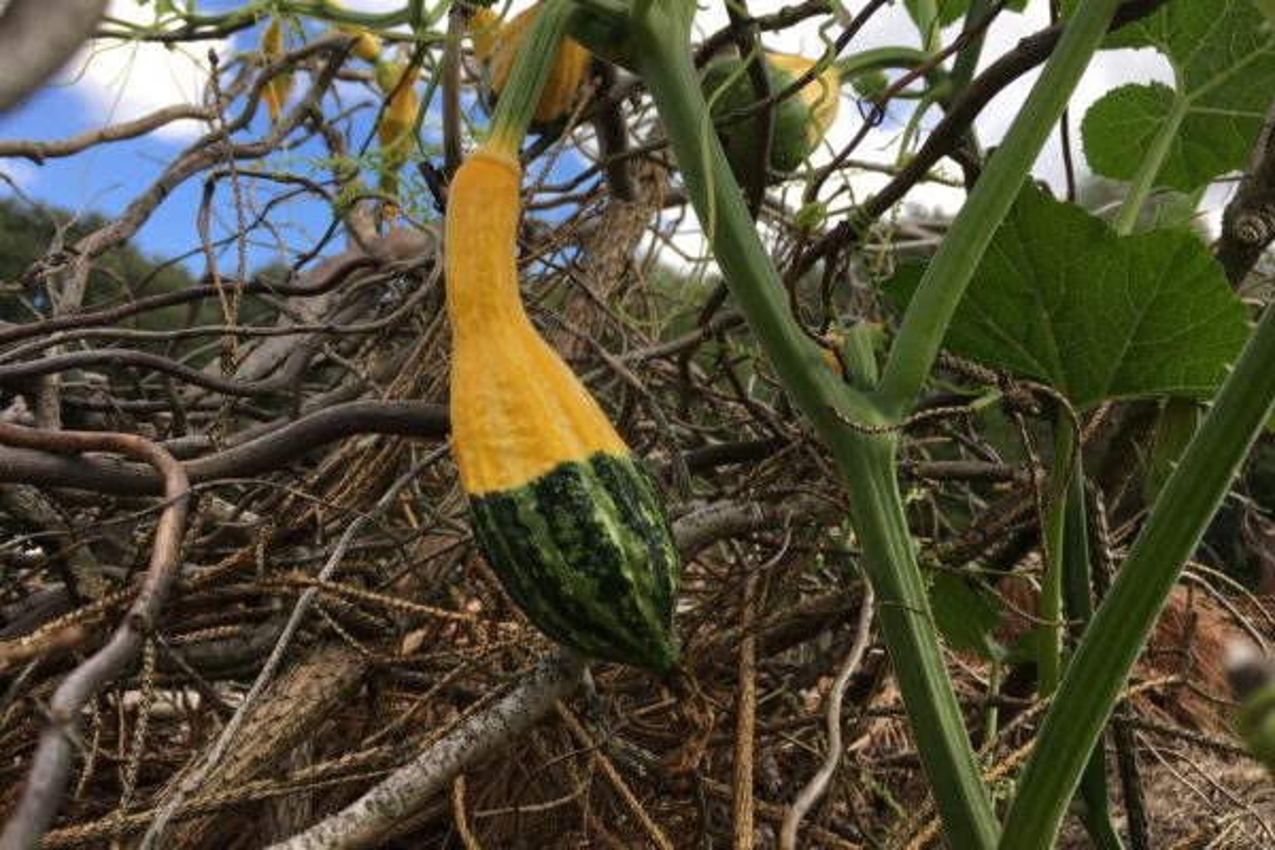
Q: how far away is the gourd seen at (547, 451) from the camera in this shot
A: 54.2 cm
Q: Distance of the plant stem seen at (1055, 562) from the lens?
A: 65.0 cm
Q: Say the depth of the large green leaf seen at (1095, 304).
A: 61.0 cm
